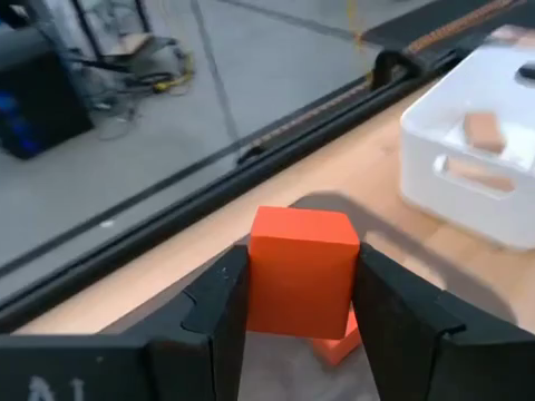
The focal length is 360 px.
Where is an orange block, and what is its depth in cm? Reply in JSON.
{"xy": [301, 271], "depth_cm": 9.8}
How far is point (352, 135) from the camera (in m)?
0.42
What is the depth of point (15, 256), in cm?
144.1
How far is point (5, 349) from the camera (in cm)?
3.5
